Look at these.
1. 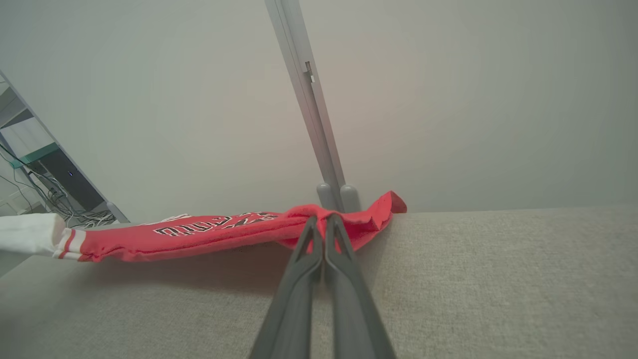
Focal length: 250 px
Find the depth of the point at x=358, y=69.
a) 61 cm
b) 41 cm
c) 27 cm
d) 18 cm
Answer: b) 41 cm
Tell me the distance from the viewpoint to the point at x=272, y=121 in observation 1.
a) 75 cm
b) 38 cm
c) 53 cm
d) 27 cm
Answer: c) 53 cm
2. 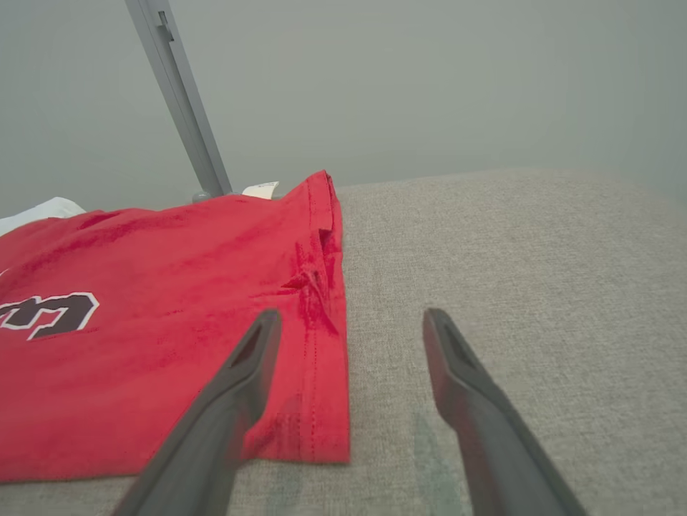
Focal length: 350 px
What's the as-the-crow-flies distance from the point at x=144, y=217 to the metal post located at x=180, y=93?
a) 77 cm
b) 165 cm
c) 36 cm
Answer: c) 36 cm
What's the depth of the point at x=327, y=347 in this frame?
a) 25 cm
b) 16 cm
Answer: b) 16 cm
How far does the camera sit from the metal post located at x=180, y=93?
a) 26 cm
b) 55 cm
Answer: b) 55 cm
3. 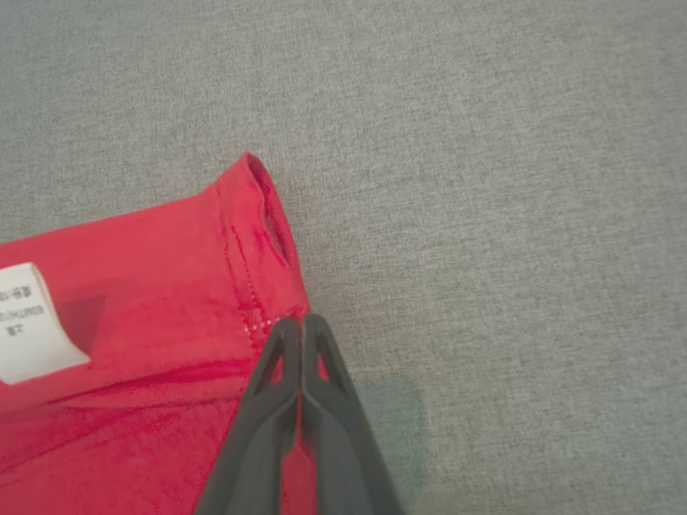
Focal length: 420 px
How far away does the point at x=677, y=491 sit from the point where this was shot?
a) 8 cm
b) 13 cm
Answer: b) 13 cm
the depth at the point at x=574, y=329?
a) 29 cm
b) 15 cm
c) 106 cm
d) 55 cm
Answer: b) 15 cm
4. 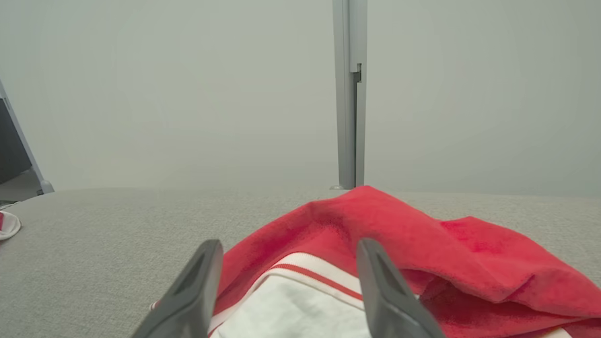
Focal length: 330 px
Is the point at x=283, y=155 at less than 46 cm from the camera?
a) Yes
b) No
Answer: b) No
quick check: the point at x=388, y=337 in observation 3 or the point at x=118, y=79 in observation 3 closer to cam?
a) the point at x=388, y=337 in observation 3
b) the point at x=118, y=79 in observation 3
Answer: a) the point at x=388, y=337 in observation 3
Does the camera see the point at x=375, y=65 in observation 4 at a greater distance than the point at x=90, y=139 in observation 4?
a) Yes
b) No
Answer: b) No
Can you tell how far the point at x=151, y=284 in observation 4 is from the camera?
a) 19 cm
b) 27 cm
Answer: b) 27 cm
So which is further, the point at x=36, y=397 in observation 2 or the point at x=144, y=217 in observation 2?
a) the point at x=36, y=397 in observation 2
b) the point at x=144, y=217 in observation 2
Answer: b) the point at x=144, y=217 in observation 2
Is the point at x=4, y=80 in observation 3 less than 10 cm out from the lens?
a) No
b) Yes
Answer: a) No
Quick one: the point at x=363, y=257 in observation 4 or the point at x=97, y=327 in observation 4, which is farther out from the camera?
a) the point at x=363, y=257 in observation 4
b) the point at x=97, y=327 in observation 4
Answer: b) the point at x=97, y=327 in observation 4
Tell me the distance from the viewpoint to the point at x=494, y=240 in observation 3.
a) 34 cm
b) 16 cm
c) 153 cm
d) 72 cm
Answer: b) 16 cm
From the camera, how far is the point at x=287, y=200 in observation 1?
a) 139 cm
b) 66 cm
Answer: b) 66 cm
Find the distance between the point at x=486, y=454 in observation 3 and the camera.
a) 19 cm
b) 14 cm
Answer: b) 14 cm
